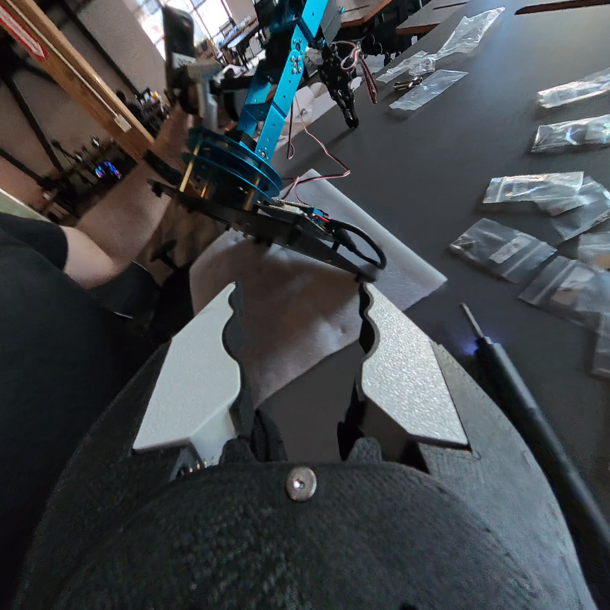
please estimate depth for the surface at (x=466, y=205)
[inches]
Answer:
In camera coordinates, the surface at (x=466, y=205) has a depth of 10.0 in.
the depth at the surface at (x=487, y=160), in inches?
Answer:
The distance between the lens and the surface at (x=487, y=160) is 10.7 in.
Looking at this photo, what's the depth of the surface at (x=559, y=373), in inches?
Answer:
The surface at (x=559, y=373) sits 6.2 in from the camera.
Range to the surface at (x=489, y=212), in inches?
Answer:
Measured from the camera, the surface at (x=489, y=212) is 9.4 in away.
Say the depth of the surface at (x=401, y=317). [inches]
Answer:
The surface at (x=401, y=317) lies at roughly 4.1 in from the camera.
How far apart, point to point, are the surface at (x=401, y=317) and the surface at (x=466, y=205), in inches?
Answer:
Measured in 3D, the distance from the surface at (x=401, y=317) to the surface at (x=466, y=205) is 8.6 in.
